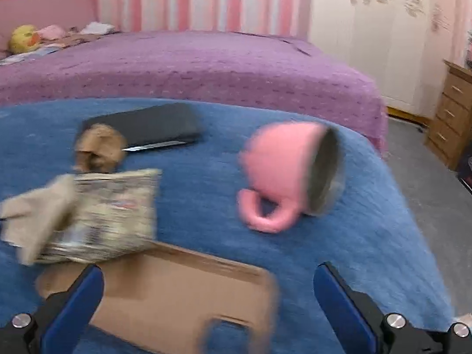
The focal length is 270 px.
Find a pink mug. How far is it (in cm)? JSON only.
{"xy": [290, 171], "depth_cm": 19.5}
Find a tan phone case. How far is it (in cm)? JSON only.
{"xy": [172, 307], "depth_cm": 15.6}
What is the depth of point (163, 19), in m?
2.456
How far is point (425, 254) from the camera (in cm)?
18.2
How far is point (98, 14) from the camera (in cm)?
243.4
